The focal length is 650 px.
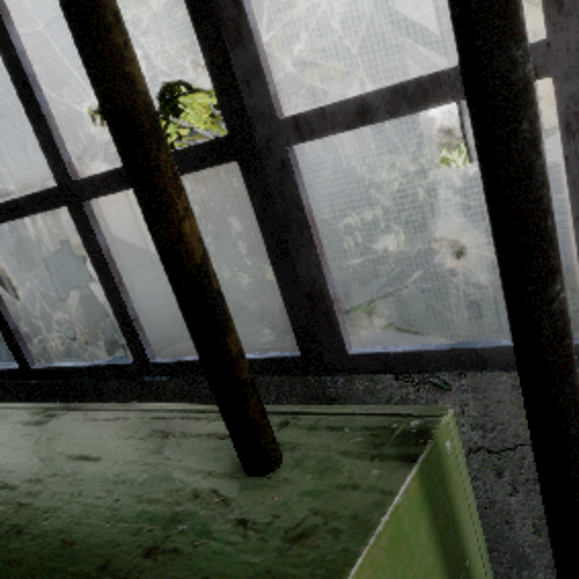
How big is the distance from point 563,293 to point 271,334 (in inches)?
445

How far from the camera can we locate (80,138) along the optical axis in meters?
18.8

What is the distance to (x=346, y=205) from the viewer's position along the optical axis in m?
22.2

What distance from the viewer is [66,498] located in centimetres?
219

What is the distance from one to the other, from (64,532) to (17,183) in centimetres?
1936

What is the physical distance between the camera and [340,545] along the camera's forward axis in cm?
154

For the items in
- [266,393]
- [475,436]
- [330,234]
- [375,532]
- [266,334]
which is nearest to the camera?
[375,532]

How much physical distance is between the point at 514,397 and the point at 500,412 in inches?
4.4

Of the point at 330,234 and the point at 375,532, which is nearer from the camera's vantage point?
the point at 375,532

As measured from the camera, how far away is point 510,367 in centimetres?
294

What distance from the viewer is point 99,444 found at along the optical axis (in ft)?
8.29

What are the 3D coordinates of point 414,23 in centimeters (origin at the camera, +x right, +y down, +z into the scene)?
(151, -314, 826)

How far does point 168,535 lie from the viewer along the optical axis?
1.80 metres

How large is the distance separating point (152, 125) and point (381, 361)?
1.96 meters

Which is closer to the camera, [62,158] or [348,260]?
[62,158]

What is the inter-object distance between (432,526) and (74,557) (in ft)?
3.41

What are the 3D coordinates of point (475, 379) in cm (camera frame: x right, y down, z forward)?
(87, 43, 301)

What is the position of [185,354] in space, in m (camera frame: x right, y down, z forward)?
(-0.66, 0.43, 4.14)

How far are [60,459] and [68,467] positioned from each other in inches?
4.5

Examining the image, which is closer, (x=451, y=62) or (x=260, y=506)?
(x=260, y=506)

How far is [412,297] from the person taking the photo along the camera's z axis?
12.1 m

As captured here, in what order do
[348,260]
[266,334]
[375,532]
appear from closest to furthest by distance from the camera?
[375,532]
[266,334]
[348,260]

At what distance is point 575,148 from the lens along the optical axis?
8.12ft
